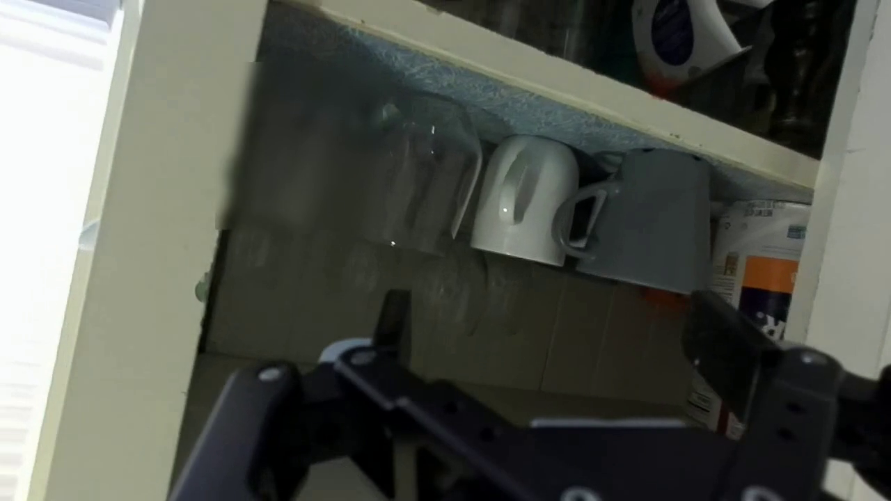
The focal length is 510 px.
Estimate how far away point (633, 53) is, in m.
0.560
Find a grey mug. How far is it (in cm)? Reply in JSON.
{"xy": [651, 219], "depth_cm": 37.5}
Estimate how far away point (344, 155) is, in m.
0.377
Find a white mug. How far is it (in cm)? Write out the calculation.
Location: (526, 198)
Endpoints: (515, 256), (541, 138)
Size in the image = √((541 − 515)² + (256 − 138)²) = 121 px
Actual size ≈ 9.9 cm
Depth = focal length × actual size ÷ size in the image = 510 × 9.9 ÷ 121 = 41.7 cm
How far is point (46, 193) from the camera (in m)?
0.478
